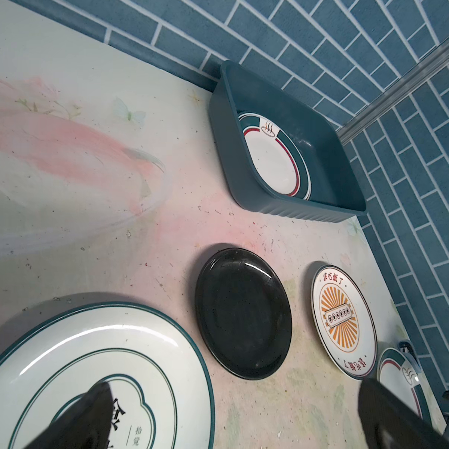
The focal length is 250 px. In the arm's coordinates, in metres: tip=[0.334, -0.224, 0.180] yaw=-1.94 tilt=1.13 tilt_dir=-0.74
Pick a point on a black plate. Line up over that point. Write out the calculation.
Black plate: at (240, 295)
Where the gripper would land: (109, 402)
Gap right in the picture ≈ 0.131 m
Gap up in the picture ≈ 0.110 m
Picture right, in the arm's axes = (cos(yaw), sin(yaw)) = (cos(-1.94), sin(-1.94)) = (-0.361, -0.933)
Picture up, in the arm's axes = (-sin(yaw), cos(yaw)) = (0.933, -0.361)
Move = gap right × picture right + gap up × picture up = 0.131 × (-0.361, -0.933) + 0.110 × (0.933, -0.361) = (0.055, -0.162) m
Goal = tip + move = (0.334, -0.224) + (0.055, -0.162) = (0.389, -0.386) m
Length of the move = √(0.055² + (-0.162)²) = 0.171 m
Lined up to begin with (within 0.02 m)? 0.171 ≥ 0.02, so no
